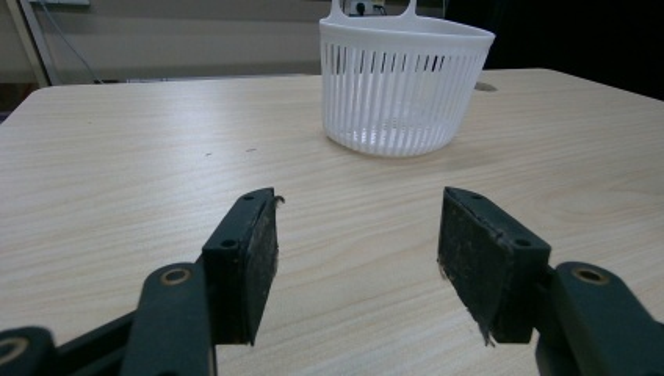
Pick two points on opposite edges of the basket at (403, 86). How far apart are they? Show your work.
Physical size ≈ 12.6 cm
Edges: (323, 78), (476, 78)
Size in the image = 476 - 323 = 153 px
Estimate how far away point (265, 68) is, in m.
1.599
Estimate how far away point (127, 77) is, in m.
1.387
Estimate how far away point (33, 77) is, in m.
1.237
